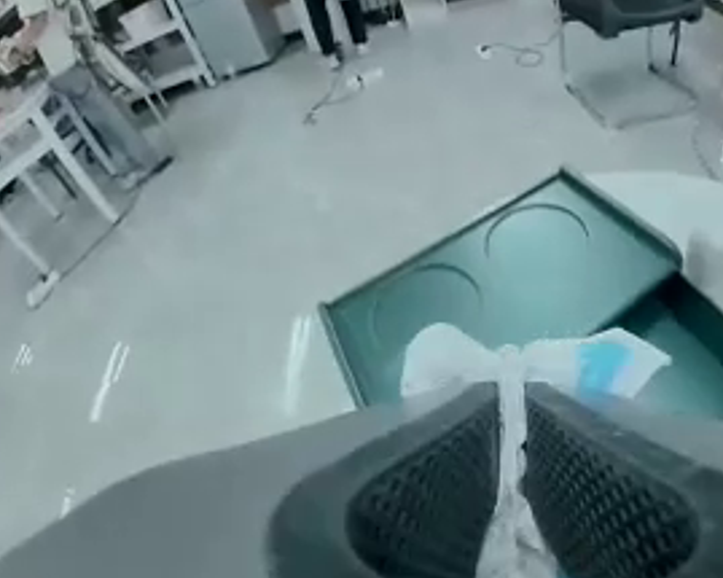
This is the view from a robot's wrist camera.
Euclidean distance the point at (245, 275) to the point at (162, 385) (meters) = 0.8
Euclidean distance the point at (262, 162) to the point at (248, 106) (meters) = 1.4
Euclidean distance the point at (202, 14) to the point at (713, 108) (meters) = 5.8
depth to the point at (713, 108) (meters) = 1.8
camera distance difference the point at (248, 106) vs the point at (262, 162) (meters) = 0.9
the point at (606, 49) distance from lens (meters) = 2.7
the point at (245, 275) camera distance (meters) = 2.6
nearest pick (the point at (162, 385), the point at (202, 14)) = point at (162, 385)
